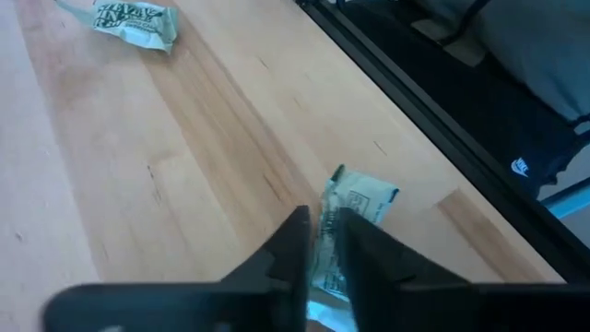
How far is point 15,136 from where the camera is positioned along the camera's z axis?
0.111 meters

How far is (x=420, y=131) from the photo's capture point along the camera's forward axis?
0.461ft

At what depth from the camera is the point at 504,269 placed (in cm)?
11.0

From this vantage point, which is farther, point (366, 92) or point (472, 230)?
point (366, 92)

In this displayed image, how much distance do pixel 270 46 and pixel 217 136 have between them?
0.202 ft

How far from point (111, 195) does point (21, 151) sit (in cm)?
3.9

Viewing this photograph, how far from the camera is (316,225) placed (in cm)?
10.8

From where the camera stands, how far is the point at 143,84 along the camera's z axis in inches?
5.16

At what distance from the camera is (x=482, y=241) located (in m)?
0.115

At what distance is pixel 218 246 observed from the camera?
0.101 metres

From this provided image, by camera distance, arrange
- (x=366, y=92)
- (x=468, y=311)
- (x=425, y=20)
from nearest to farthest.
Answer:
(x=468, y=311) → (x=366, y=92) → (x=425, y=20)

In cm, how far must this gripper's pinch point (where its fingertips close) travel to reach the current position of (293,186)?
1.8

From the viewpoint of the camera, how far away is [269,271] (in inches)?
2.44

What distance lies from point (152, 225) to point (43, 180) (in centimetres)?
4.3

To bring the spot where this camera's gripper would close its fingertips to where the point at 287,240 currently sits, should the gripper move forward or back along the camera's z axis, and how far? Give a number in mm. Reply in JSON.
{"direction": "back", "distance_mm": 31}

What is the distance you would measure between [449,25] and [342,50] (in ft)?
1.254

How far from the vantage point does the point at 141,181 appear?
109mm

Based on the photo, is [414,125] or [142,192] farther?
[414,125]

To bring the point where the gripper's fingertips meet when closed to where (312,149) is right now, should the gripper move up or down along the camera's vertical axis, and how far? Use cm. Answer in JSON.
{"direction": "up", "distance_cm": 2.7}

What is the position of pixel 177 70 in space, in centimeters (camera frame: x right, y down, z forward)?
(-5.6, -4.6, 13.8)

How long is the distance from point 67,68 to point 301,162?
0.366ft

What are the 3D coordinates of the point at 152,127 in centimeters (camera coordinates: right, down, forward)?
(-5.9, -1.7, 12.1)

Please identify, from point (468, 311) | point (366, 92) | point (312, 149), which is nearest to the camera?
point (468, 311)

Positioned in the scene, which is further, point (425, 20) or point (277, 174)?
point (425, 20)

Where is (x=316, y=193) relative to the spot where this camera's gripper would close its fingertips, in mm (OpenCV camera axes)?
(-3, -10, 6)

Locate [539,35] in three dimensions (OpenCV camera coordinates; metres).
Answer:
(0.309, -0.170, 0.377)

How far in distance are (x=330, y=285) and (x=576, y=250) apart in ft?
0.337
